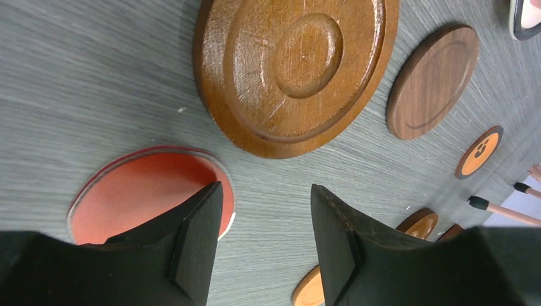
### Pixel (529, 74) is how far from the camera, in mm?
I'd estimate 306 mm.

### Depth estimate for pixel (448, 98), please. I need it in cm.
22.6 cm from the camera.

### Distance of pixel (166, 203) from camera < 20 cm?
yes

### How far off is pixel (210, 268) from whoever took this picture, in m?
Approximately 0.116 m.

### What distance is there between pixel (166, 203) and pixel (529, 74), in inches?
They're about 15.7 in apart.

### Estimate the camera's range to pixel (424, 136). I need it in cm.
The depth is 25.7 cm.

